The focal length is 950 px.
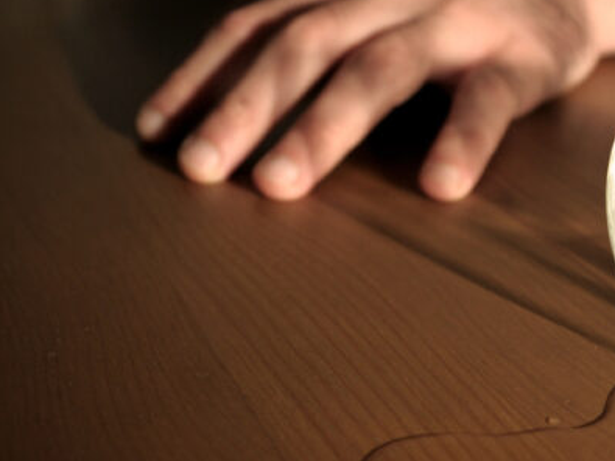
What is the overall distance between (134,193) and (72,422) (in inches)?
6.2

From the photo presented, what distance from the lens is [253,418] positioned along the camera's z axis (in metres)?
0.28

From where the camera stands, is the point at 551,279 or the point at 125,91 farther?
the point at 125,91

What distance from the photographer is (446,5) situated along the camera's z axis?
18.3 inches

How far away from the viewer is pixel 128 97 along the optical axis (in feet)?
1.73

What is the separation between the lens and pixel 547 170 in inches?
16.7

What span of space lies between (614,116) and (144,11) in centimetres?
35

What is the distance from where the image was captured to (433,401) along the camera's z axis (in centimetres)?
28

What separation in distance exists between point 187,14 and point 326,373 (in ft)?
1.39

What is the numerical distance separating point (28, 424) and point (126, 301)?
0.07 metres

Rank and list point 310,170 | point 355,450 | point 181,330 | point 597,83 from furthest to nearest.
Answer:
point 597,83, point 310,170, point 181,330, point 355,450

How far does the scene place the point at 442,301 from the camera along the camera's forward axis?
33cm

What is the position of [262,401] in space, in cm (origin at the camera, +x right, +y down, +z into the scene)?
(-1, 5, 29)

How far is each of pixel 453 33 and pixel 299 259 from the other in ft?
0.53

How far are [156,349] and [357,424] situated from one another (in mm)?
74

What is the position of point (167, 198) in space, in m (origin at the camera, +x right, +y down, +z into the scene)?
(-0.06, -0.01, 0.41)

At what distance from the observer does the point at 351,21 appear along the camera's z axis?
17.9 inches

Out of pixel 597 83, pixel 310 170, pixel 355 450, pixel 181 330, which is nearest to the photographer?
pixel 355 450

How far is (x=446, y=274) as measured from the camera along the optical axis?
35cm

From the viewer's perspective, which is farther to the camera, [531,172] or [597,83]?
[597,83]

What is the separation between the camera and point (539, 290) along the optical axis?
0.34 metres

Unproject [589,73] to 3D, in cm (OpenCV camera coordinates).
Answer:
(16, -9, 53)

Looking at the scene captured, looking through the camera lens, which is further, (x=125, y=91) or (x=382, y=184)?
(x=125, y=91)
